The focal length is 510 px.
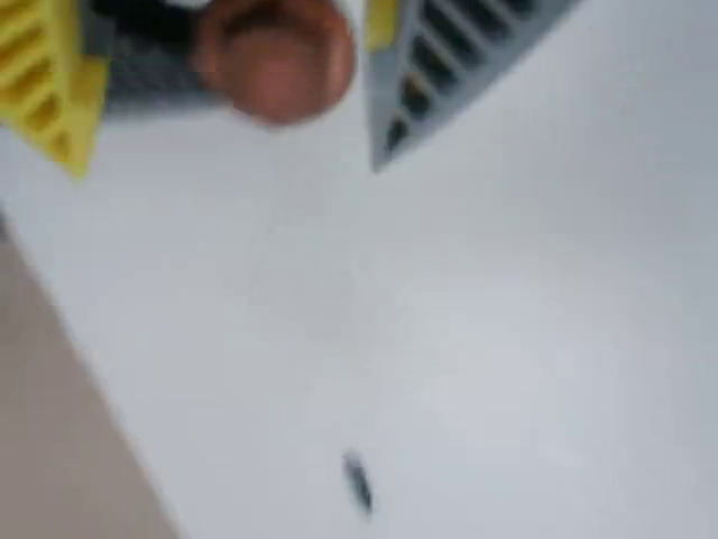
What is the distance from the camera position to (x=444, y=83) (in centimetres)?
8.7

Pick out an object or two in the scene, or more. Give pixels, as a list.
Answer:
- bolt [358,483]
